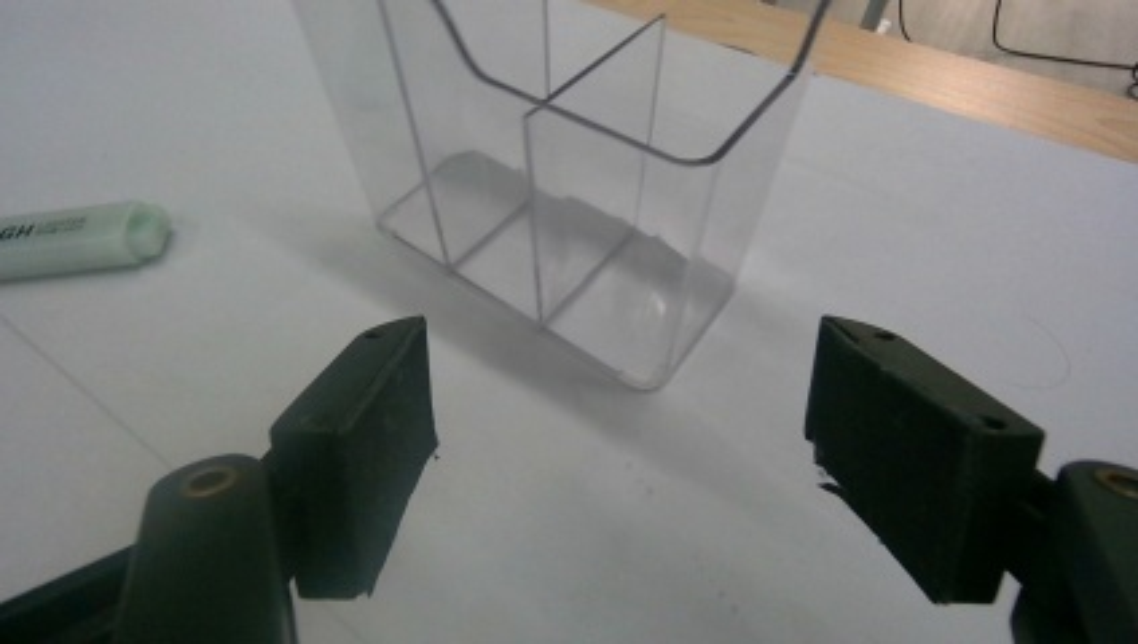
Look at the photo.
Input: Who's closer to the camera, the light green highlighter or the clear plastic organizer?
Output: the clear plastic organizer
